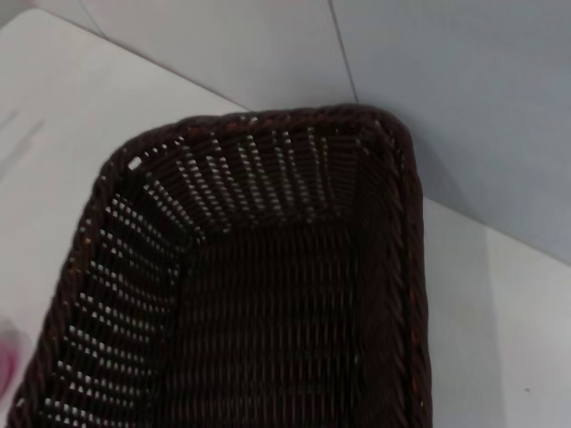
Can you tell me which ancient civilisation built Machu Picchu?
The Inca
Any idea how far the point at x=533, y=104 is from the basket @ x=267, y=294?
about 21.4 centimeters
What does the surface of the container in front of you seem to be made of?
Woven wicker or rattan-like strands
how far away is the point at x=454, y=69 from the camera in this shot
about 26.7 centimeters
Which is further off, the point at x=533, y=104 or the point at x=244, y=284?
the point at x=244, y=284
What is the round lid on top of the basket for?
There's no lid; the basket is open.
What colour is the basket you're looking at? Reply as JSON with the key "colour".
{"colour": "dark brown"}
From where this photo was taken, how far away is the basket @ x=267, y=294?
about 38.2 centimeters
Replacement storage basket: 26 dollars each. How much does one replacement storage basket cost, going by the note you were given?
One replacement storage basket costs 26 dollars.
